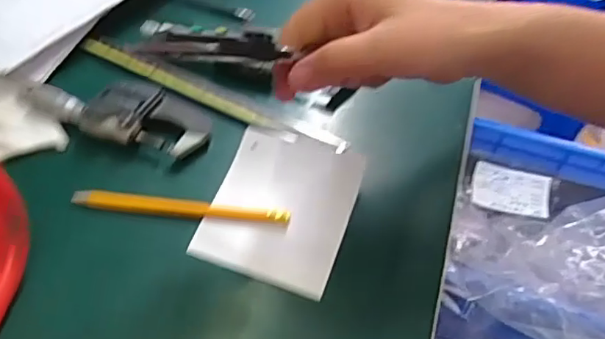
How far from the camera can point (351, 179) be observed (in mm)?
390

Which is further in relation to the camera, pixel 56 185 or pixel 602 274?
pixel 602 274

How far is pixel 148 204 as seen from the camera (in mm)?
363

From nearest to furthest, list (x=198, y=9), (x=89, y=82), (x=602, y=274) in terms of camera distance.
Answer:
(x=89, y=82), (x=198, y=9), (x=602, y=274)

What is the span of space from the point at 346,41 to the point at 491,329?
0.49 metres

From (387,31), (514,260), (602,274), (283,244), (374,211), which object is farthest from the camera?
(514,260)

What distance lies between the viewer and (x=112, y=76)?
45.1cm

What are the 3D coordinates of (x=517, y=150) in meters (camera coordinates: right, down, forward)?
(0.312, -0.024, 0.920)

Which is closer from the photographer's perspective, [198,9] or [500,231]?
[198,9]

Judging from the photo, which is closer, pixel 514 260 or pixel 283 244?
pixel 283 244

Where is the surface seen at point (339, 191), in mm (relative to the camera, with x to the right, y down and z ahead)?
(22, 15, 384)

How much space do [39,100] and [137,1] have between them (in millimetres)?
138

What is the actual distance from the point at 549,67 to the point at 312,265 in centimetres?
17.2

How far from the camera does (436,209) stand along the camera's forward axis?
1.329ft

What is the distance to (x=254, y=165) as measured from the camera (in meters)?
0.39

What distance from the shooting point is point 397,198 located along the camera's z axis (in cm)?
40.9

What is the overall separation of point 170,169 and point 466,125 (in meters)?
0.22

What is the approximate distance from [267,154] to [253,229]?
0.202 feet

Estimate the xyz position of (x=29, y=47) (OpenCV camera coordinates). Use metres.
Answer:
(-0.229, -0.104, 0.433)

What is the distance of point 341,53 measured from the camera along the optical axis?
302 millimetres

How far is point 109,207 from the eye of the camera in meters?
0.36

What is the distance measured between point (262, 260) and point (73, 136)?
175mm

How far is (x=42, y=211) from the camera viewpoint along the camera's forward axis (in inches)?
13.91
